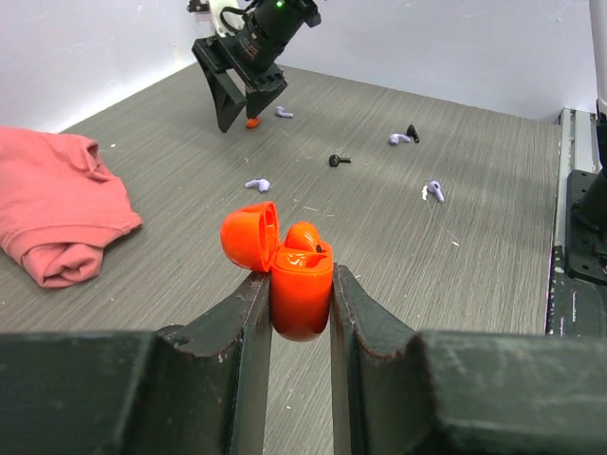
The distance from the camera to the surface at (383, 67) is 72.4 cm.
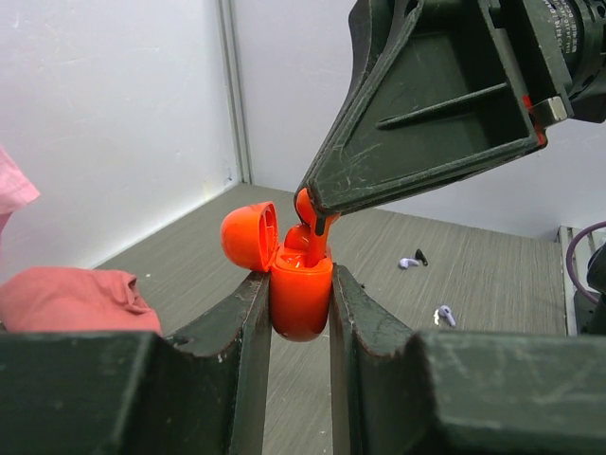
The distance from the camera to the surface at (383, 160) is 12.7 cm.
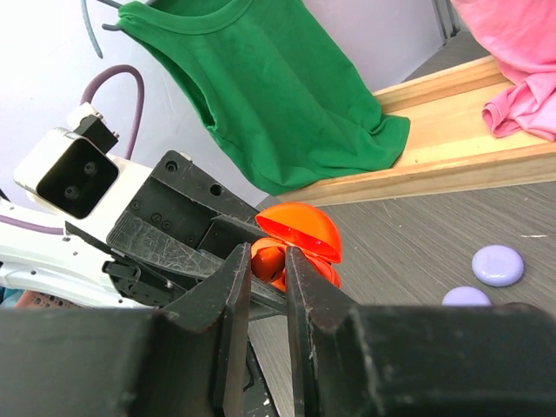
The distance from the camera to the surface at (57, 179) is 18.8 cm.
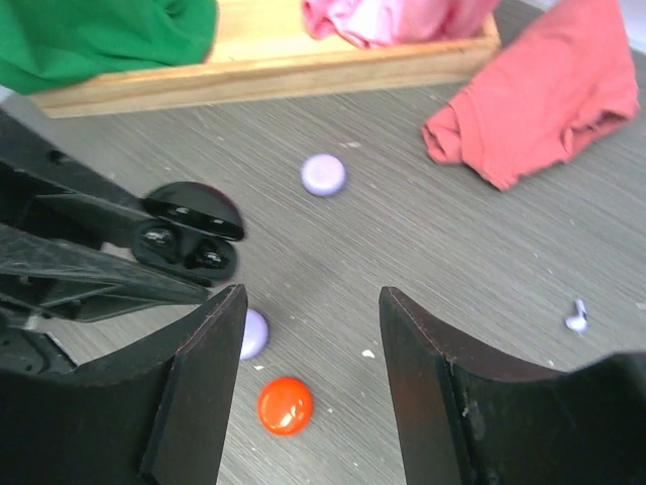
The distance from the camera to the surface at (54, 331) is 40.9 cm.
